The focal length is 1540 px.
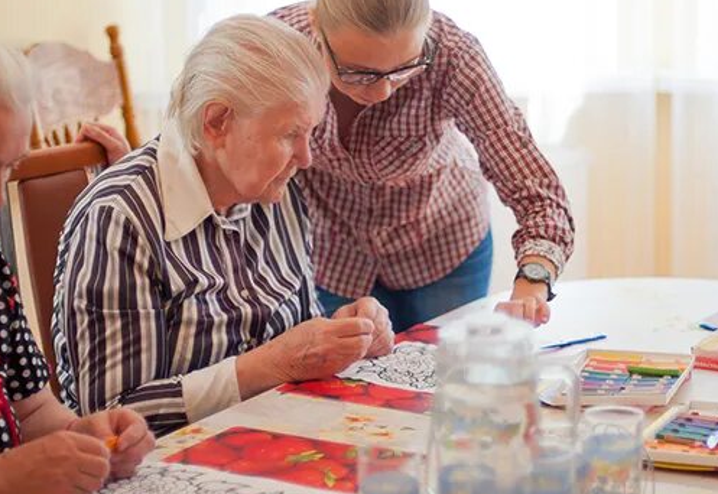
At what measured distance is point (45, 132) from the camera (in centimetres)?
402

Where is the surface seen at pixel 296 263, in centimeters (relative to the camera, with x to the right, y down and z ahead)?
(-10, 3, 245)

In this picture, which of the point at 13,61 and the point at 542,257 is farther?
the point at 542,257

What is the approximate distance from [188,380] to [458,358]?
26.3 inches

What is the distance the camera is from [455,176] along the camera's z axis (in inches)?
116

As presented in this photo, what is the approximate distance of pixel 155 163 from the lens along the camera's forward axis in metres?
2.20

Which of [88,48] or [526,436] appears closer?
[526,436]

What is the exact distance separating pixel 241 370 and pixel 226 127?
34 cm

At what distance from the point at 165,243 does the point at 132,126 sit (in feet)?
6.51

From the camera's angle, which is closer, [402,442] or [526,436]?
[526,436]

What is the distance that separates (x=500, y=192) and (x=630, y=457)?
1.23 m

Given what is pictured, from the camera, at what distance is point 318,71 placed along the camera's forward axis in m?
2.21

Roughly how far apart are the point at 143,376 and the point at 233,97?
1.31 feet

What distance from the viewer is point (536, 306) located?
251 cm

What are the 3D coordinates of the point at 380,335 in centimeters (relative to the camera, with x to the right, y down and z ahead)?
(3, 13, 231)

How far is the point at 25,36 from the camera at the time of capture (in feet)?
14.2

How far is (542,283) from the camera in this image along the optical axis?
2.60m

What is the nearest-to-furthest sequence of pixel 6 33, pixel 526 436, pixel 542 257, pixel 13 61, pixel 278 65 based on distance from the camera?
1. pixel 526 436
2. pixel 13 61
3. pixel 278 65
4. pixel 542 257
5. pixel 6 33

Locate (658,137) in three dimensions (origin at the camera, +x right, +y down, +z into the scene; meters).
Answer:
(0.87, -0.32, 4.46)

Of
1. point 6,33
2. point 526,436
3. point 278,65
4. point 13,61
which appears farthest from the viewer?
point 6,33

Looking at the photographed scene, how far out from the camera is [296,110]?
2.17 m

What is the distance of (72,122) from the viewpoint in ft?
13.4

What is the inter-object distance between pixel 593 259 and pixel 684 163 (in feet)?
1.29
